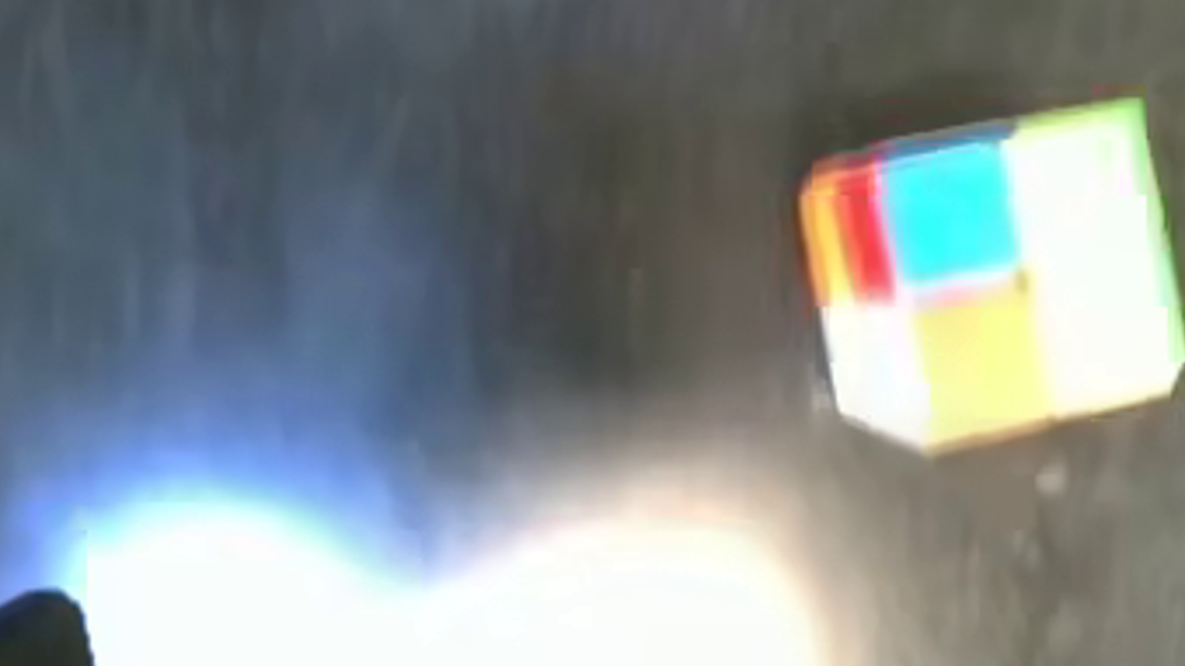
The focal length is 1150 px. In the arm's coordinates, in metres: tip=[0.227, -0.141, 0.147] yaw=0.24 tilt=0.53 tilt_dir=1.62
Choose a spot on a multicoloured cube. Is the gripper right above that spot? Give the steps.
Multicoloured cube: pixel (995, 280)
Spot straight below the gripper: (567, 433)
Offset right in the picture: about 0.073 m
Offset up in the picture: about 0.035 m
Picture right, in the arm's axes = (cos(yaw), sin(yaw)) = (cos(0.24), sin(0.24)) = (0.971, 0.238)
Picture up, in the arm's axes = (-sin(yaw), cos(yaw)) = (-0.238, 0.971)
Move = offset right * picture right + offset up * picture up = 0.073 * (0.971, 0.238) + 0.035 * (-0.238, 0.971) = (0.063, 0.051) m
Target = tip + move = (0.227, -0.141) + (0.063, 0.051) = (0.290, -0.090) m
Length of the move = sqrt(0.063^2 + 0.051^2) = 0.081 m
Lined up (within 0.02 m)? 0.081 >= 0.02, so no
